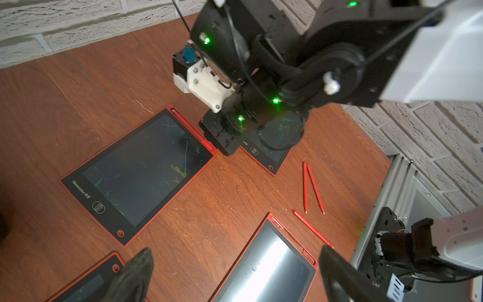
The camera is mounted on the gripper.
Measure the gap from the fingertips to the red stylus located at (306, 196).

Distance is 33.0 centimetres.

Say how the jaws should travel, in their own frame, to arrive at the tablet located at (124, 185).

In the end effector's own frame, reaching the tablet located at (124, 185) takes a move of 19.3 centimetres to the left, 8.5 centimetres down and 17.4 centimetres forward.

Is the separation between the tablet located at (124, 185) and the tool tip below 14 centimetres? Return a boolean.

False

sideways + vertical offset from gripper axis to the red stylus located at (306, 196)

Go 15.4 centimetres to the right and 16.4 centimetres down.

